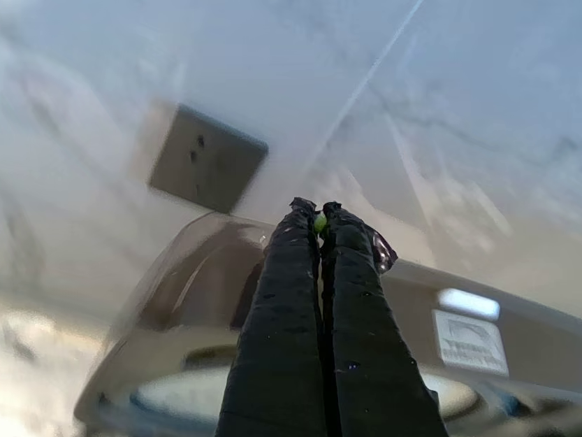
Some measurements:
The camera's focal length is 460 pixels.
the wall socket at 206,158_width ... 3.5 inches
